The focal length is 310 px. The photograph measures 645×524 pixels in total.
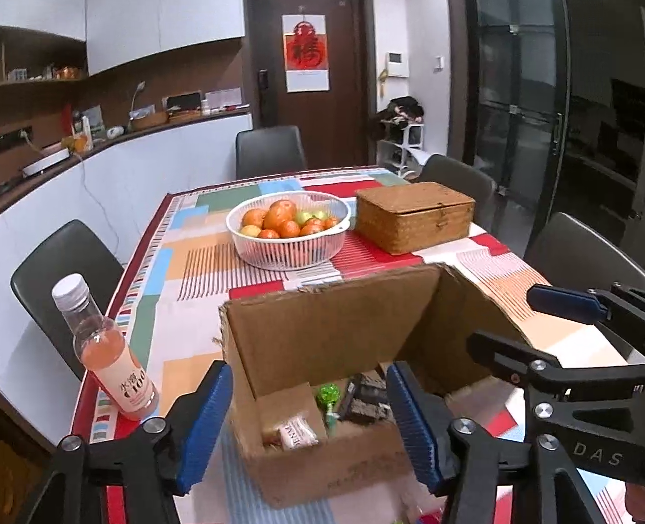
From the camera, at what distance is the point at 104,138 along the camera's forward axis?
152.7cm

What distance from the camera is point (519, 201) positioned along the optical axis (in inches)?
59.09

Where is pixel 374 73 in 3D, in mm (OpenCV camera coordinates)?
(415, -1469, 2033)

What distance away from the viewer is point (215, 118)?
1.670 meters

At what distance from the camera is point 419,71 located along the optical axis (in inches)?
75.93

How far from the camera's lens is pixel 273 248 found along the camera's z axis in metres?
0.536

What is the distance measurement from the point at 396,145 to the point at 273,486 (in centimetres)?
228.8

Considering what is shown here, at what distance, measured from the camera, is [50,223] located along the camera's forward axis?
83.3 centimetres

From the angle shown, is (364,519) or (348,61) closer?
(364,519)

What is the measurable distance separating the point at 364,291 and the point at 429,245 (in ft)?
1.321

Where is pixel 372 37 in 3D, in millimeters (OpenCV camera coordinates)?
(401, -1735, 1873)

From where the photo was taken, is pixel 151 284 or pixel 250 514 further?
pixel 151 284

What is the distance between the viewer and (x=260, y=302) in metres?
0.267

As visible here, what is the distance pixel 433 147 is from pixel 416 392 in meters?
2.272

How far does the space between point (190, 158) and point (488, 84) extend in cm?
192.2

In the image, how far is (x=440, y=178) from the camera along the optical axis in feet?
3.139

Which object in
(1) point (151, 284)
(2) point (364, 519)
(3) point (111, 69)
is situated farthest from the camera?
(3) point (111, 69)

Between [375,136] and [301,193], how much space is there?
1833mm

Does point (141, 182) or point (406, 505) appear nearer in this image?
point (406, 505)

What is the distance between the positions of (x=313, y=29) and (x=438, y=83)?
40.80 inches

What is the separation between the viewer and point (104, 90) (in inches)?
59.26

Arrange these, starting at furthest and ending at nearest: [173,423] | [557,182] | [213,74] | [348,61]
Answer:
[348,61] → [213,74] → [557,182] → [173,423]

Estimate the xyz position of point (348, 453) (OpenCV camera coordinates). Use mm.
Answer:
(18, 120, 165)
